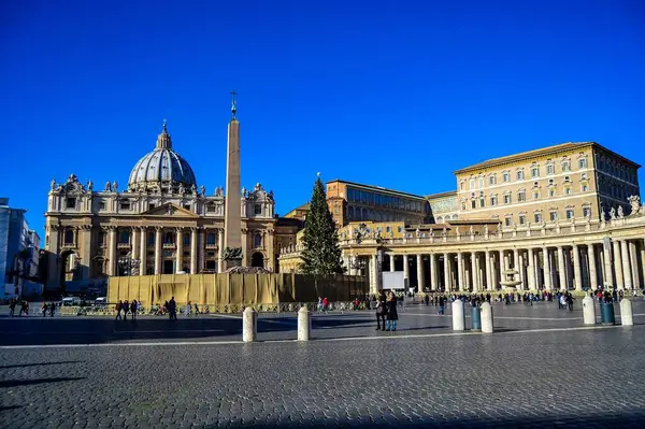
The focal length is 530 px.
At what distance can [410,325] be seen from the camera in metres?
22.3

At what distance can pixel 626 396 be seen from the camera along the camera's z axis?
23.7 feet

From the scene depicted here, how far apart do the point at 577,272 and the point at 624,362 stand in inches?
2098

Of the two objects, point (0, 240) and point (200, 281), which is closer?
point (200, 281)

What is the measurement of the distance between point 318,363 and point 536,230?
2259 inches

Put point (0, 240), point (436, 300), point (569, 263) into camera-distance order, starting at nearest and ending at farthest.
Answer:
1. point (436, 300)
2. point (0, 240)
3. point (569, 263)

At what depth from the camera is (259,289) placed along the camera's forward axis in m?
33.8

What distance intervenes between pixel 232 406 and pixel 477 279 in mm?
64321

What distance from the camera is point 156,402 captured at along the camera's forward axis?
23.6ft

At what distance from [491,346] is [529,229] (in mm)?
53594

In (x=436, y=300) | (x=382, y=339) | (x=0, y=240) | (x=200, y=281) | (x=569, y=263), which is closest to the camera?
(x=382, y=339)

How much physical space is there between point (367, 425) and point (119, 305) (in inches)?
929

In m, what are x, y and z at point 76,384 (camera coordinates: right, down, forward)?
(-4.00, 2.76, 8.69)

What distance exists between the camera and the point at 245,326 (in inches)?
623

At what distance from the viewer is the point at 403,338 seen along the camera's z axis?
53.6 feet

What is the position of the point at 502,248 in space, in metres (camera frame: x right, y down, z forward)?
(21.76, 4.16, 64.50)

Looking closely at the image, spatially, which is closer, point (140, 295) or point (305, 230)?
point (140, 295)

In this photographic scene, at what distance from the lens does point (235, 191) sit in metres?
35.2

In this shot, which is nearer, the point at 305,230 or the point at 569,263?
the point at 305,230

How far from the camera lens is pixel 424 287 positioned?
7394 centimetres

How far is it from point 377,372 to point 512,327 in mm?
11643

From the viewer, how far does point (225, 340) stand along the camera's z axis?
16.4 meters

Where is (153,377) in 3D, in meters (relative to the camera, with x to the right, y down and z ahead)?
(-2.92, 2.82, 9.21)
